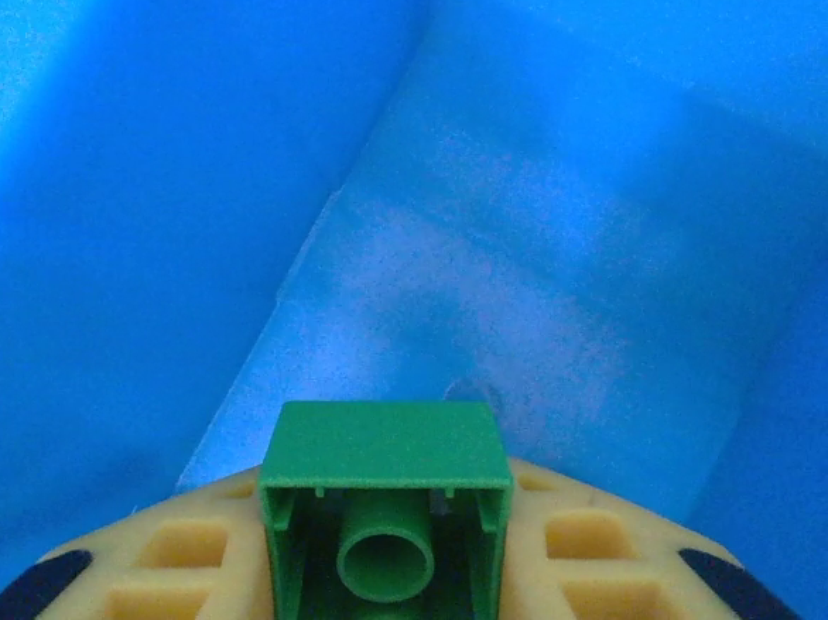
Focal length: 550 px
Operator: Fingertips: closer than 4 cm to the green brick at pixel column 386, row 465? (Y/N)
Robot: Y
